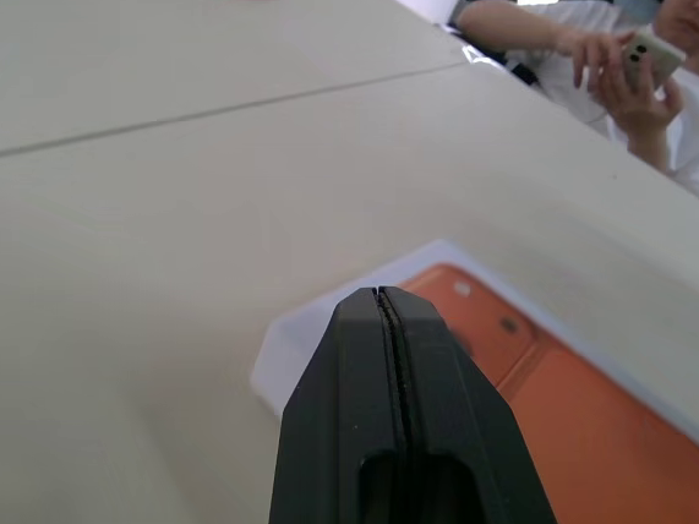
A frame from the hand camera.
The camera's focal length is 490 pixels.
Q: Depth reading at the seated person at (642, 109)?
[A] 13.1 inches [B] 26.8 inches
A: B
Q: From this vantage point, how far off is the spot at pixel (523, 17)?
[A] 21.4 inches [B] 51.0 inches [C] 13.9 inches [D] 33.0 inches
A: D
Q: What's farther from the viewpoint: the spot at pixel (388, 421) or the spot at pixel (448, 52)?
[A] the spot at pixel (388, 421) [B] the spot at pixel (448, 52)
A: B
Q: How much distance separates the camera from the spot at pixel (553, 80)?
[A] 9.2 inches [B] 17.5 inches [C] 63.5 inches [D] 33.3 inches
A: D
